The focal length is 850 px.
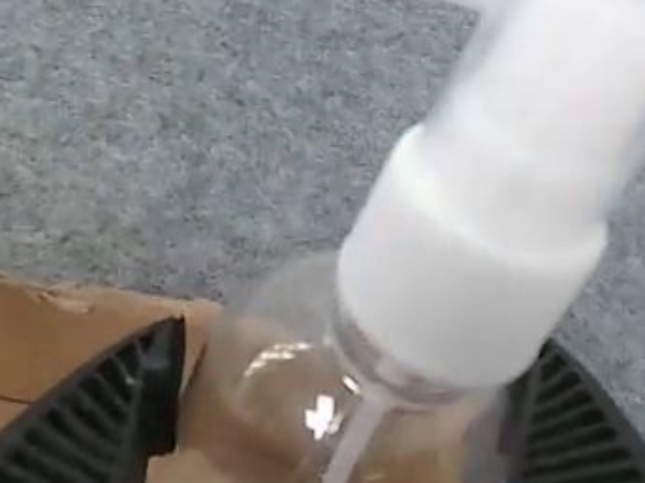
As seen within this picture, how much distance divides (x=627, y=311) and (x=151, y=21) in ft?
0.72

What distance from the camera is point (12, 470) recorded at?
92 millimetres

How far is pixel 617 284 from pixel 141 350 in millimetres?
228

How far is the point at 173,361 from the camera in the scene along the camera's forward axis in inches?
4.81

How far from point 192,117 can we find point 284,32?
0.212 ft

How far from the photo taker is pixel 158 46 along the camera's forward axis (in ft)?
1.14

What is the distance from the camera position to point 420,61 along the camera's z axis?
367 mm

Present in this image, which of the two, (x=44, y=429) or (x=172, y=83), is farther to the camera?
(x=172, y=83)

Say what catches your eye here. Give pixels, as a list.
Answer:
- bottle [288,429]

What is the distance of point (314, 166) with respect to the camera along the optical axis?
32.5cm

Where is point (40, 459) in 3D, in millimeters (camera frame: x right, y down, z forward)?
(-31, 24, 95)

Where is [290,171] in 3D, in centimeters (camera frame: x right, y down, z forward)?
(-1.2, -2.6, 32.1)

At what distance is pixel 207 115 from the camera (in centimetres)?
33.0

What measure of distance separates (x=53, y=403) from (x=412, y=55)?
29.2 centimetres

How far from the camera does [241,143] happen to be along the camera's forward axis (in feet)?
1.06

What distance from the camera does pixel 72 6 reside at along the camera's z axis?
0.35 metres
